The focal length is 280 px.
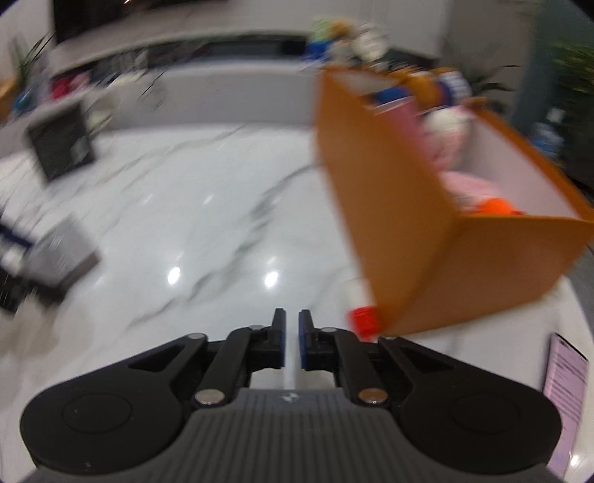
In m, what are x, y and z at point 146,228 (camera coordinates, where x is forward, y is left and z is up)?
(0.242, 0.140, 0.021)

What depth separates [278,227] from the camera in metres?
0.250

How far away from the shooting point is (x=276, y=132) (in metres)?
0.387

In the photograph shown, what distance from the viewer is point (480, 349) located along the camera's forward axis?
0.571 ft

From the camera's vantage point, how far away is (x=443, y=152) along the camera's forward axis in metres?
0.276

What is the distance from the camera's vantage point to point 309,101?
4.156 feet

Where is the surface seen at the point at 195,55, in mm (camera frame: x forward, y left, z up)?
(1258, 567, 1129)

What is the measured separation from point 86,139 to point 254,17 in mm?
1358

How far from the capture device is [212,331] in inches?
7.05

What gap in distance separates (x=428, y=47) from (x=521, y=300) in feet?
5.588

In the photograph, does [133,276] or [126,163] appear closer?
[133,276]

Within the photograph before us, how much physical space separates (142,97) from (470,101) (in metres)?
1.484

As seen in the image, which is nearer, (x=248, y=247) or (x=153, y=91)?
(x=248, y=247)

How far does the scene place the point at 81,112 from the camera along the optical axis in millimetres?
266

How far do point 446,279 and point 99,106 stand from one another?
156.9cm

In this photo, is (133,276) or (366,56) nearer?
(133,276)

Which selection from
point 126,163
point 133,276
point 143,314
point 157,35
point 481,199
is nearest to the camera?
point 143,314

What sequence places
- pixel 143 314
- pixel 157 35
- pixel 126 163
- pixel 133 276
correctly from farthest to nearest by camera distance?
pixel 157 35, pixel 126 163, pixel 133 276, pixel 143 314

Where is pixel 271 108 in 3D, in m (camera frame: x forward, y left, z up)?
(1.289, 0.106, 0.719)

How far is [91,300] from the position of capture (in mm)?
183

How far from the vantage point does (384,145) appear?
0.163m

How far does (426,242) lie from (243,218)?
17.3 centimetres

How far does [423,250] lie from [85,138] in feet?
1.419
